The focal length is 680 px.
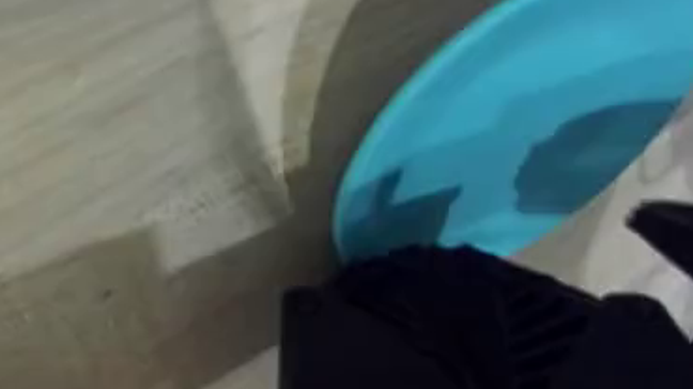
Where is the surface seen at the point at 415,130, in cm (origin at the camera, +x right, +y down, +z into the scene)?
(1.7, -1.6, 17.2)

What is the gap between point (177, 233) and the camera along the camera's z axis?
0.490ft

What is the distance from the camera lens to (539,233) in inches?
9.73

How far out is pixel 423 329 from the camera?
0.156 metres

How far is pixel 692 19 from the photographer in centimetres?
19.3

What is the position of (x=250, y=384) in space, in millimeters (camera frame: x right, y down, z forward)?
(-27, 53, 188)

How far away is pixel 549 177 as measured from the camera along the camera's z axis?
0.759 ft

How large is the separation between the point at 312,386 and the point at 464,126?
91 millimetres

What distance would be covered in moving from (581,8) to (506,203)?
78 millimetres

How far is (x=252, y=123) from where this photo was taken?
0.503ft

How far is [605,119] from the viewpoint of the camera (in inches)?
8.61

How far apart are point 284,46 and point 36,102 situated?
0.057 m

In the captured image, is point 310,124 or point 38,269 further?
point 310,124

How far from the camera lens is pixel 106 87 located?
0.124 metres

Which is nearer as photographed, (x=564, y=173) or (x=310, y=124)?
(x=310, y=124)

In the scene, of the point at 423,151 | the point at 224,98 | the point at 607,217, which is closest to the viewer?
the point at 224,98

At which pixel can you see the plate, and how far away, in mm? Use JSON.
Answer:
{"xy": [532, 109], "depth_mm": 198}
